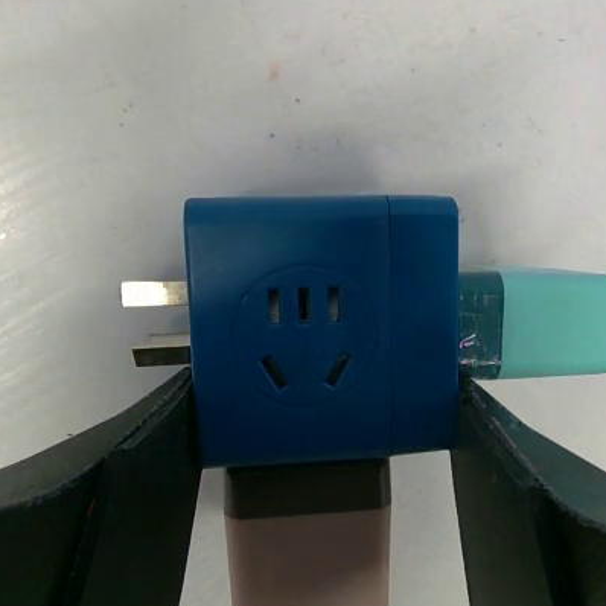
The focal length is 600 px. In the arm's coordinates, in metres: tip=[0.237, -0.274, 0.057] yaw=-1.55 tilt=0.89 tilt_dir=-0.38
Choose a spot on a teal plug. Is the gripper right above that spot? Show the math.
Teal plug: pixel (532, 323)
Where the gripper would land: (334, 386)
Offset right in the picture ≈ 0.050 m
Offset up in the picture ≈ 0.016 m
Picture right, in the arm's axes = (cos(yaw), sin(yaw)) = (cos(-1.55), sin(-1.55)) = (0.021, -1.000)
Picture up, in the arm's axes = (-sin(yaw), cos(yaw)) = (1.000, 0.021)
Move = offset right × picture right + offset up × picture up = 0.050 × (0.021, -1.000) + 0.016 × (1.000, 0.021) = (0.017, -0.050) m
New position = tip + move = (0.237, -0.274) + (0.017, -0.050) = (0.254, -0.324) m
Distance to move = √(0.017² + (-0.050)²) = 0.053 m
Lined up (within 0.02 m)? 0.053 ≥ 0.02, so no
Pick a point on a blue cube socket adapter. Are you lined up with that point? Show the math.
Blue cube socket adapter: pixel (338, 320)
Where the gripper would land: (334, 386)
Offset right in the picture ≈ -0.006 m
Offset up in the picture ≈ 0.018 m
Picture right, in the arm's axes = (cos(yaw), sin(yaw)) = (cos(-1.55), sin(-1.55)) = (0.021, -1.000)
Picture up, in the arm's axes = (-sin(yaw), cos(yaw)) = (1.000, 0.021)
Move = offset right × picture right + offset up × picture up = -0.006 × (0.021, -1.000) + 0.018 × (1.000, 0.021) = (0.018, 0.006) m
New position = tip + move = (0.237, -0.274) + (0.018, 0.006) = (0.255, -0.268) m
Distance to move = √(0.018² + 0.006²) = 0.019 m
Lined up (within 0.02 m)? 0.019 < 0.02, so yes
